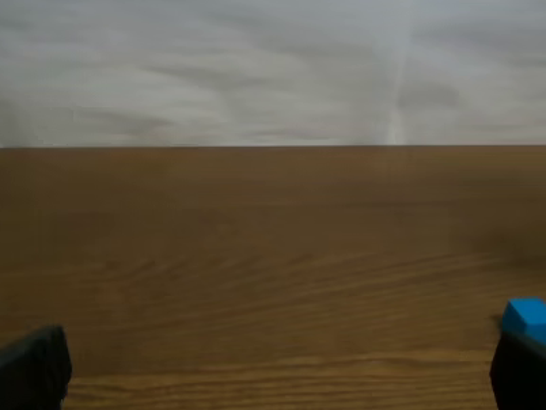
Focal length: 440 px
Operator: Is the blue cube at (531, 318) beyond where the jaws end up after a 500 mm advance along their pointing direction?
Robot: No
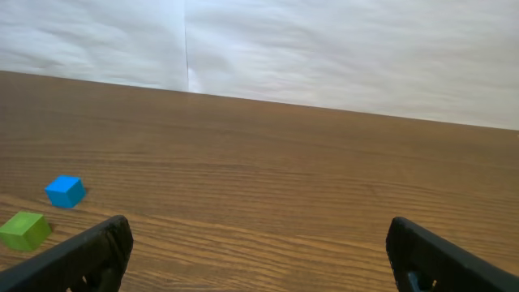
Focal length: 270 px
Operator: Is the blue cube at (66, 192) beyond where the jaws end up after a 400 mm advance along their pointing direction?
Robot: No
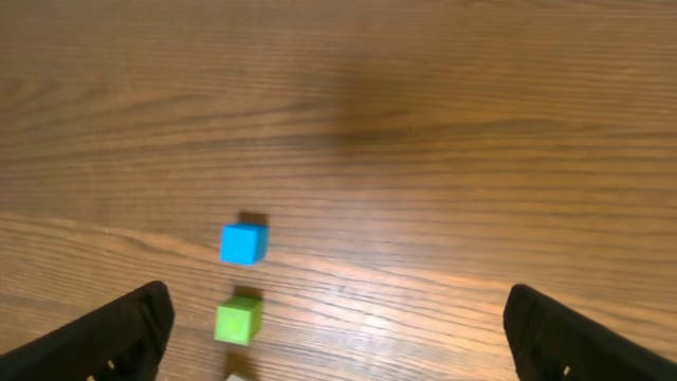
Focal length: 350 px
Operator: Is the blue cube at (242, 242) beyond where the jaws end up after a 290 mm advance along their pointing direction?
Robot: No
